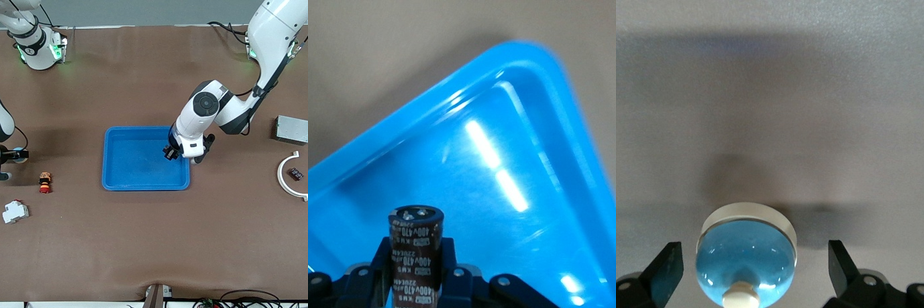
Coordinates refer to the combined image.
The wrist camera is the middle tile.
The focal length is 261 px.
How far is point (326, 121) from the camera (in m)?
0.181
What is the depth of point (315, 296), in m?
0.104
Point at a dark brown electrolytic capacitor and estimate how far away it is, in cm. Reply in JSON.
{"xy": [415, 251], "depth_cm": 12.6}
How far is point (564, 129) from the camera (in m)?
0.175
